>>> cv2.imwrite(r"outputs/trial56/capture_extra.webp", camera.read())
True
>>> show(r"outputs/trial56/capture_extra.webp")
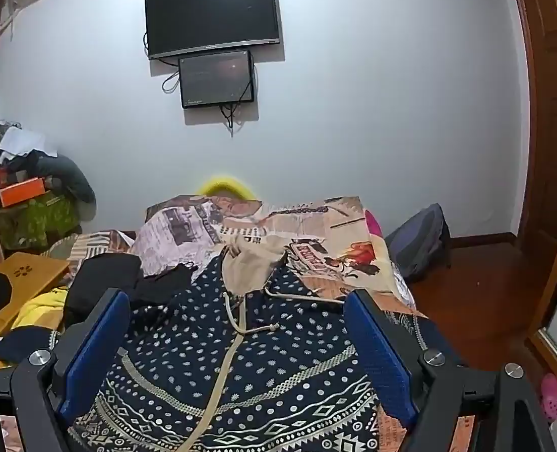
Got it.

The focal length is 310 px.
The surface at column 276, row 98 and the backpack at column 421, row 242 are 3.6 feet apart.
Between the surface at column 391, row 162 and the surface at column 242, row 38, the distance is 3.5 feet.
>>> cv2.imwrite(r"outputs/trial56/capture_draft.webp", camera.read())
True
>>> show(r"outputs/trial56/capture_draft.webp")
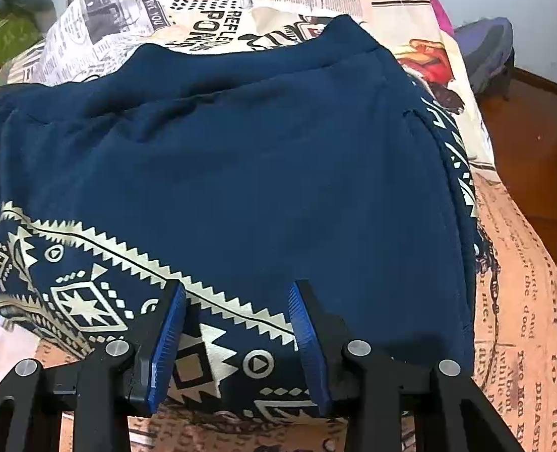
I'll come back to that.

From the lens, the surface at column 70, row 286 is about 0.4 feet away.
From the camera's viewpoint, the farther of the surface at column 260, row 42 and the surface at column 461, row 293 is the surface at column 260, row 42.
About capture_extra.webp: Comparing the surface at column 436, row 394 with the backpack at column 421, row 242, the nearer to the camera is the surface at column 436, row 394.
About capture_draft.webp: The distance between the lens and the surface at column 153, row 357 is 0.2 feet.
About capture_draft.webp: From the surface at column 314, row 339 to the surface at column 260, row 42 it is 1.3 feet.
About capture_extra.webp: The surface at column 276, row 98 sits 5.2 feet from the camera.
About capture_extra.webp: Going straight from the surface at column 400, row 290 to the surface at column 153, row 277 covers 2.2 feet.
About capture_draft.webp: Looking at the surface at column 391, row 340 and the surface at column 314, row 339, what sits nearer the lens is the surface at column 314, row 339.
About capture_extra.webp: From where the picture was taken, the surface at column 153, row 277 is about 2.4 feet away.
